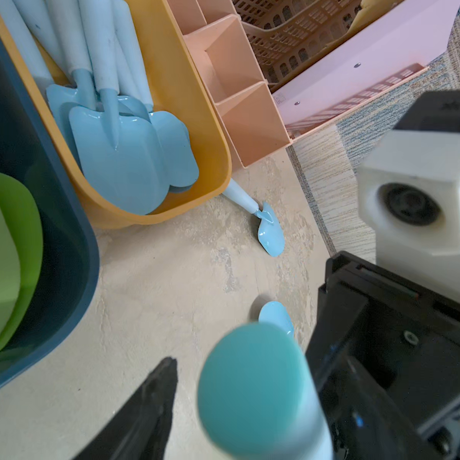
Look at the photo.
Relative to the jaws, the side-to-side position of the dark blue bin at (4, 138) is 15.8 centimetres to the left.
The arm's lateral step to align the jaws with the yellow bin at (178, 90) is 9.2 centimetres to the left.
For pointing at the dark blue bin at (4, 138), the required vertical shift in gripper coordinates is up.
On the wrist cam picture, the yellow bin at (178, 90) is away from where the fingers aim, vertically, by 8.3 centimetres up.
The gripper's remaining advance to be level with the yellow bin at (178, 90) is 24.9 centimetres.
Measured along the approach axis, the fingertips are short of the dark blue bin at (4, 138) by 10.0 centimetres.
